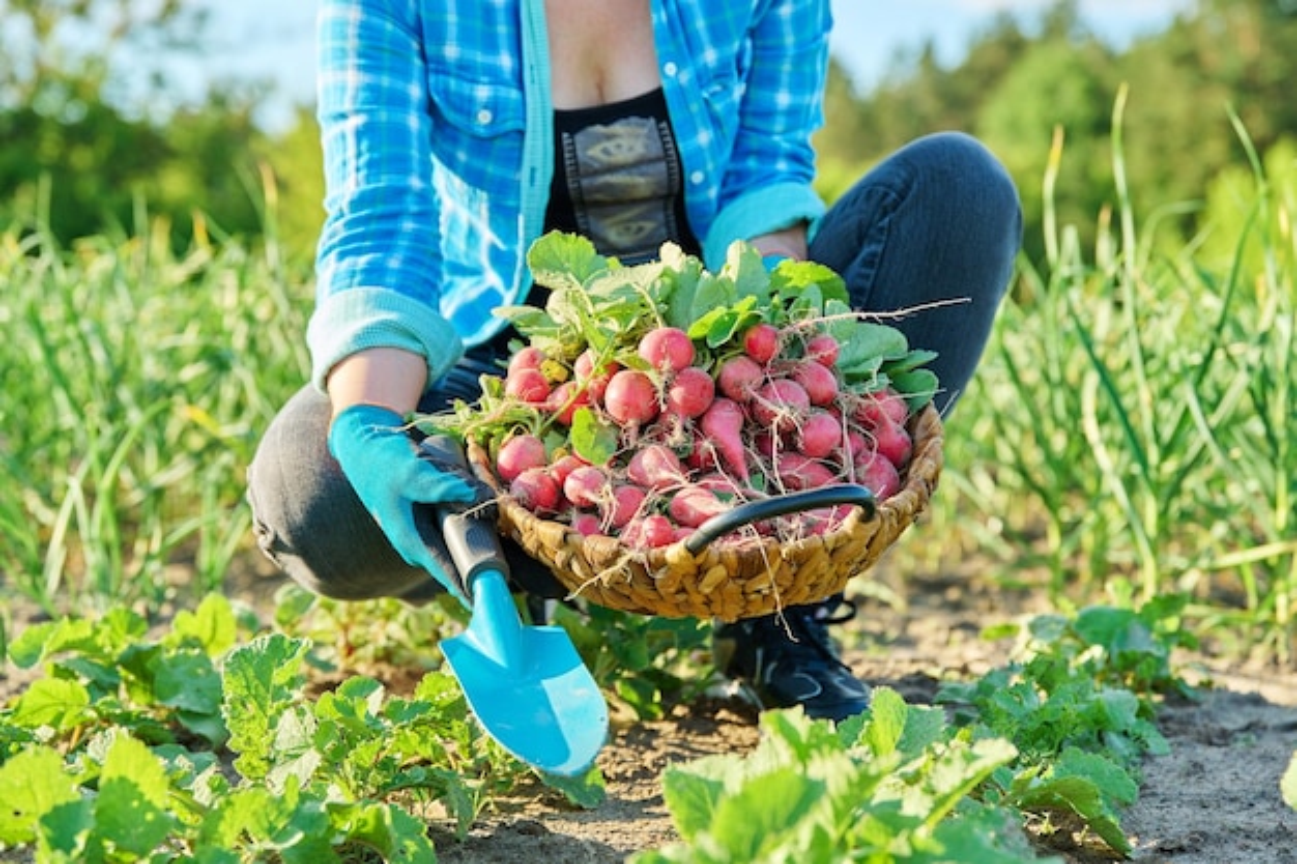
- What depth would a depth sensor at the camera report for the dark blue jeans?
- Looks like 1.85 metres.
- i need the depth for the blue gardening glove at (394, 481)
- The depth is 1.55 metres.
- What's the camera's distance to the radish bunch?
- It's roughly 1.51 metres from the lens.
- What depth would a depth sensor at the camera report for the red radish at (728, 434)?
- 1.51 metres, roughly.
